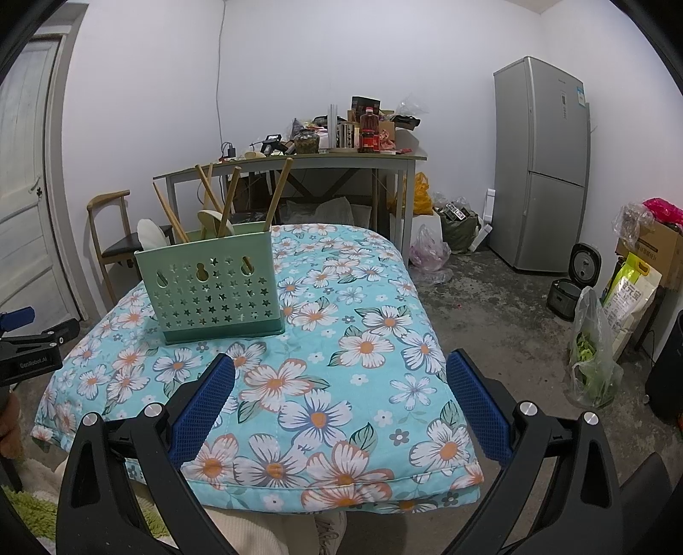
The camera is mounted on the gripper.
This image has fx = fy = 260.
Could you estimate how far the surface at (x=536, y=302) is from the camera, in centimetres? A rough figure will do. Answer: 128 cm
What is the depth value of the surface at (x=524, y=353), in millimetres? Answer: 932 mm
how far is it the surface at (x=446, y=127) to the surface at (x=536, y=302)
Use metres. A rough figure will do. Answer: 1.55 m
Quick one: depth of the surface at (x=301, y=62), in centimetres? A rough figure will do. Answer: 169 cm
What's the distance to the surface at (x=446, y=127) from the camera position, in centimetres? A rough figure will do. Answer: 181 cm
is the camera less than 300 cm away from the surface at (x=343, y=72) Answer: Yes
